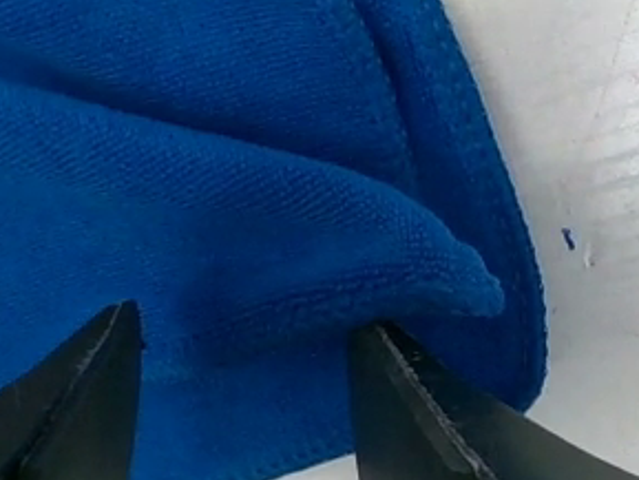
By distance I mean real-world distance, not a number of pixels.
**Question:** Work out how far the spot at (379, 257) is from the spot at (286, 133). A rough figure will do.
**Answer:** 28 millimetres.

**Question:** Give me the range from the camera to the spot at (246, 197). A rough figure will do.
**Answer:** 147 millimetres.

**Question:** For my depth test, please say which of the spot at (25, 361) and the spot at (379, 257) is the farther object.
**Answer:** The spot at (25, 361).

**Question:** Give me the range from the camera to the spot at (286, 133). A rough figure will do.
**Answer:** 150 millimetres.

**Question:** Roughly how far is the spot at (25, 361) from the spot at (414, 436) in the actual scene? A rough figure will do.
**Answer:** 110 millimetres.

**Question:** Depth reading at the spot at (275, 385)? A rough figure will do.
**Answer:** 170 millimetres.

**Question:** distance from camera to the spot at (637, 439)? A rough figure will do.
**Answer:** 161 millimetres.

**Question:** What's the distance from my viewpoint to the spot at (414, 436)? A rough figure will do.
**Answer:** 94 millimetres.

